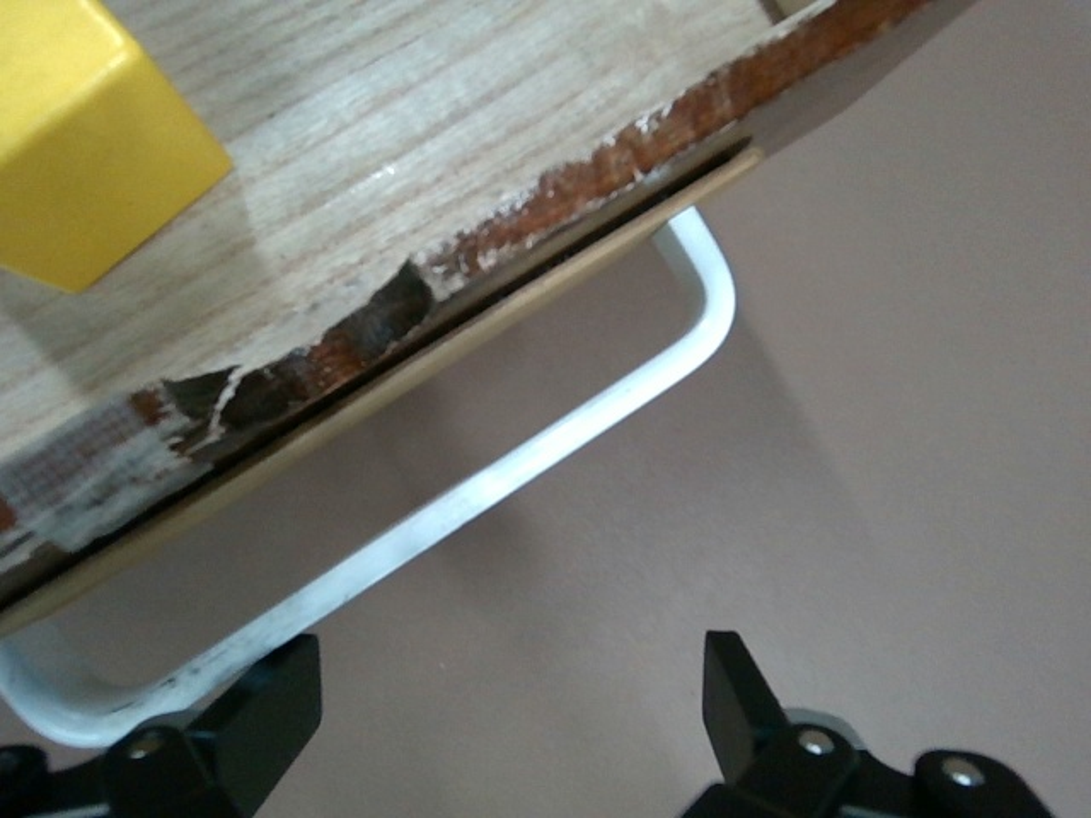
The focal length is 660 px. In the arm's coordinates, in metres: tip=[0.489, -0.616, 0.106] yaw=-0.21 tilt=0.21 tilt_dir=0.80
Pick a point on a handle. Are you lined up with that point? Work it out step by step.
Handle: pixel (512, 479)
Going straight down, the gripper lands at: (496, 588)
Gap right in the picture ≈ 0.000 m
Gap up in the picture ≈ 0.046 m
Picture right, in the arm's axes = (cos(yaw), sin(yaw)) = (cos(-0.21), sin(-0.21)) = (0.978, -0.208)
Picture up, in the arm's axes = (-sin(yaw), cos(yaw)) = (0.208, 0.978)
Move = gap right × picture right + gap up × picture up = 0.000 × (0.978, -0.208) + 0.046 × (0.208, 0.978) = (0.010, 0.045) m
Goal = tip + move = (0.489, -0.616) + (0.010, 0.045) = (0.499, -0.571) m
Distance to move = √(0.010² + 0.045²) = 0.046 m
Lined up (within 0.02 m)? 0.046 ≥ 0.02, so no
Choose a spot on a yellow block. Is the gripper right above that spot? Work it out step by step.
Yellow block: pixel (84, 152)
Going straight down, the gripper lands at: (496, 588)
Gap right in the picture ≈ -0.090 m
Gap up in the picture ≈ 0.118 m
Picture right, in the arm's axes = (cos(yaw), sin(yaw)) = (cos(-0.21), sin(-0.21)) = (0.978, -0.208)
Picture up, in the arm's axes = (-sin(yaw), cos(yaw)) = (0.208, 0.978)
Move = gap right × picture right + gap up × picture up = -0.090 × (0.978, -0.208) + 0.118 × (0.208, 0.978) = (-0.063, 0.134) m
Goal = tip + move = (0.489, -0.616) + (-0.063, 0.134) = (0.426, -0.482) m
Distance to move = √((-0.063)² + 0.134²) = 0.148 m
Lined up (within 0.02 m)? 0.148 ≥ 0.02, so no
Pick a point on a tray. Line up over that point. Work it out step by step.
Tray: pixel (444, 120)
Going straight down, the gripper lands at: (496, 588)
Gap right in the picture ≈ -0.015 m
Gap up in the picture ≈ 0.149 m
Picture right, in the arm's axes = (cos(yaw), sin(yaw)) = (cos(-0.21), sin(-0.21)) = (0.978, -0.208)
Picture up, in the arm's axes = (-sin(yaw), cos(yaw)) = (0.208, 0.978)
Move = gap right × picture right + gap up × picture up = -0.015 × (0.978, -0.208) + 0.149 × (0.208, 0.978) = (0.016, 0.149) m
Goal = tip + move = (0.489, -0.616) + (0.016, 0.149) = (0.505, -0.467) m
Distance to move = √(0.016² + 0.149²) = 0.150 m
Already lined up (within 0.02 m)? 0.150 ≥ 0.02, so no
